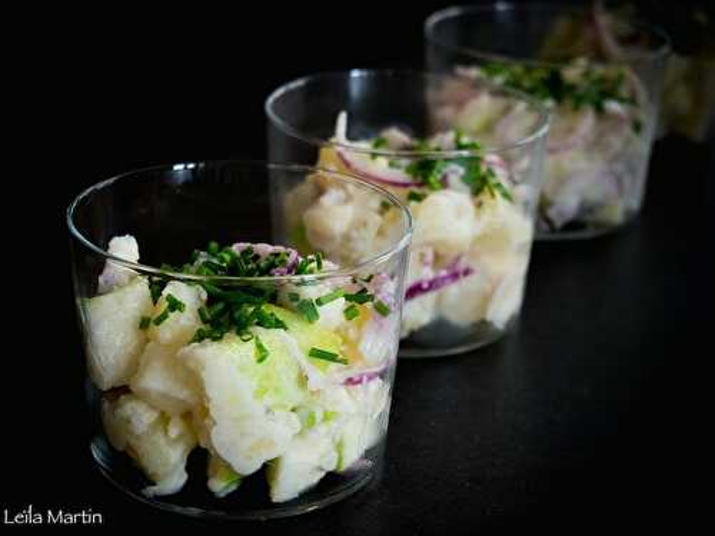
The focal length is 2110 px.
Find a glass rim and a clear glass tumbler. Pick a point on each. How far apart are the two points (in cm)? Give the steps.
Glass rim: pixel (252, 280), depth ~ 48.5 cm
Clear glass tumbler: pixel (233, 339), depth ~ 48.5 cm
Offset across the image ~ 1.4 cm
Depth offset = 48.5 - 48.5 = 0.0 cm
Distance = sqrt(offset across the image**2 + depth offset**2) = sqrt(1.4**2 + 0.0**2) = 1.4 cm
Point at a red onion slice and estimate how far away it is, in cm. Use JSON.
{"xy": [362, 378], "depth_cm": 50.7}
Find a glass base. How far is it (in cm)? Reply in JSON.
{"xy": [233, 502], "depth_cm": 50.5}
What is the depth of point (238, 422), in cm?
48.3
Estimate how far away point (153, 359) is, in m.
0.490
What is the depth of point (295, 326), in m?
0.495
